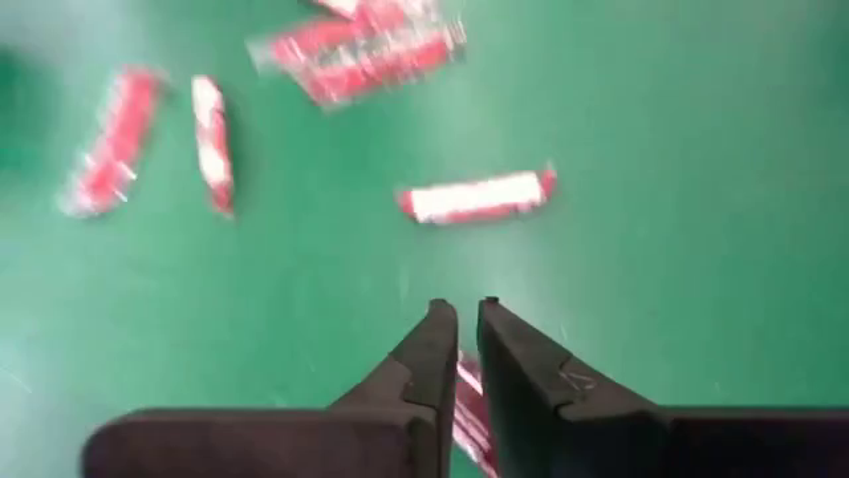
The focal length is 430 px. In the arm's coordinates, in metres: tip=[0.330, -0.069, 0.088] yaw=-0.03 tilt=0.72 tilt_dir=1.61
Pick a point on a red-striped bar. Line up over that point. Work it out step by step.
Red-striped bar: pixel (470, 412)
Going straight down, the gripper lands at: (463, 358)
Gap right in the image ≈ 0.003 m
Gap up in the image ≈ -0.023 m
Image right, in the arm's axes = (cos(yaw), sin(yaw)) = (cos(-0.03), sin(-0.03)) = (1.000, -0.030)
Image up, in the arm's axes = (-sin(yaw), cos(yaw)) = (0.030, 1.000)
Move = gap right * image right + gap up * image up = 0.003 * (1.000, -0.030) + (-0.023) * (0.030, 1.000) = (0.002, -0.023) m
Goal = tip + move = (0.330, -0.069) + (0.002, -0.023) = (0.332, -0.092) m
Distance to move = sqrt(0.002^2 + (-0.023)^2) = 0.023 m
Lined up to begin with (within 0.02 m)? 0.023 >= 0.02, so no
